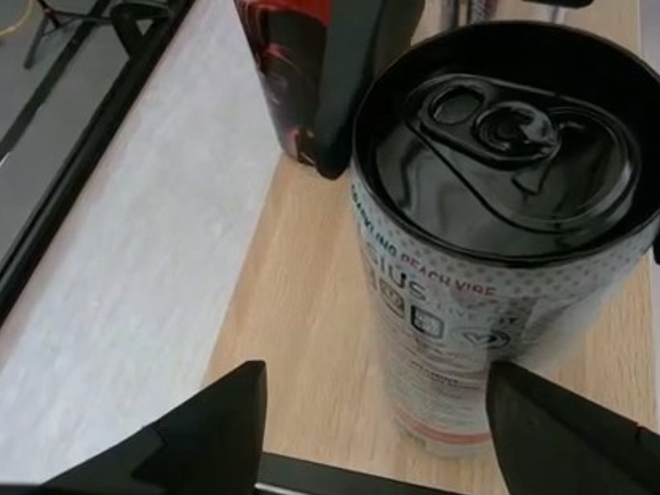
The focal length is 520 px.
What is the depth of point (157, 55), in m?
0.592
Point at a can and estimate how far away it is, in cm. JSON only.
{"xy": [518, 158], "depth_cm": 8.2}
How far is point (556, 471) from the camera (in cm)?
7.8
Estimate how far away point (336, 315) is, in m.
0.245
